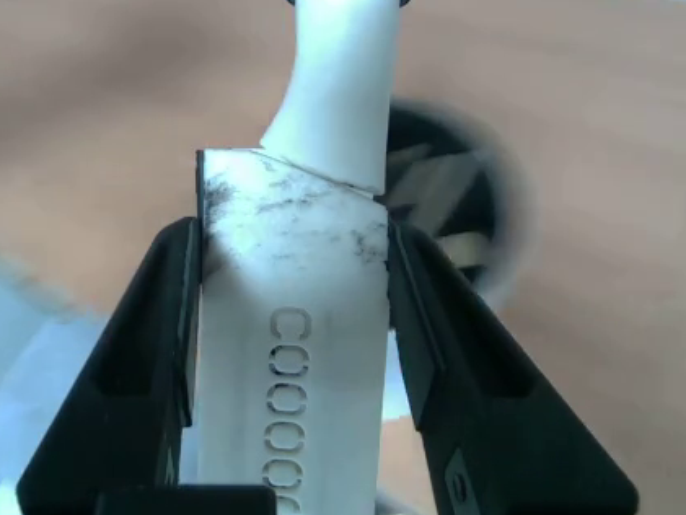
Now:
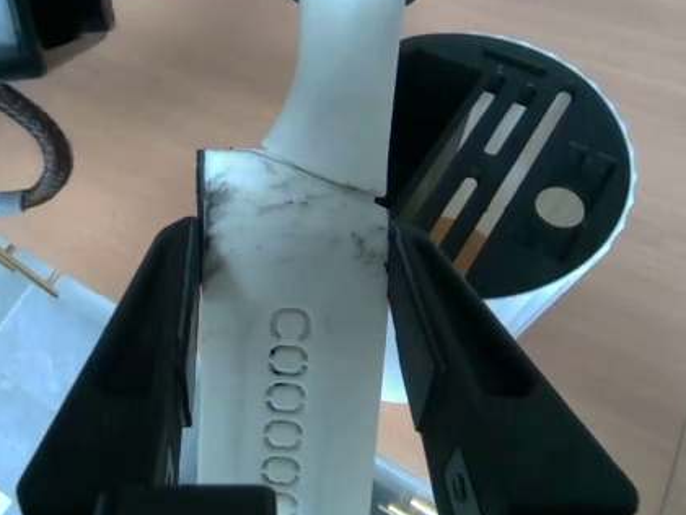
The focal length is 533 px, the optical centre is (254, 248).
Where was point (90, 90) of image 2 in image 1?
[111, 129]
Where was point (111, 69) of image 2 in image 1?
[130, 109]
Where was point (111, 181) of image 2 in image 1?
[126, 213]
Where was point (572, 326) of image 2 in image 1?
hidden
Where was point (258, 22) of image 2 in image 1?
[263, 64]
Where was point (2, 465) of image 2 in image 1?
hidden
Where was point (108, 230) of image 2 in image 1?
[122, 257]
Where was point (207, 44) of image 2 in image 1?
[216, 86]
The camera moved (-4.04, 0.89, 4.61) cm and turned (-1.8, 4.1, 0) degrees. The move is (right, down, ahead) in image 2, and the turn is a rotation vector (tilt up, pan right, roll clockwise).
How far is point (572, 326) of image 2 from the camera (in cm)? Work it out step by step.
Match in image 1: hidden, so can't triangulate
Estimated depth ~ 39.3 cm
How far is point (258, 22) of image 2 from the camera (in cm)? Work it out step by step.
Match in image 1: (263, 64)
Lens distortion: small
Without the rotation = (263, 64) rotated by (1.8, -4.1, 0) degrees = (225, 45)
Shift in x = 225 - 258 = -33 px
Pixels from centre = 225 - 254 = -29 px
Depth = (focal length * move right - pixels from centre * move ahead) / shift = (533 * (-4.04) - (-29) * 4.61) / (-33) = (-2153.32 - (-133.69)) / (-33) = -2019.63 / (-33) = 61.2 cm
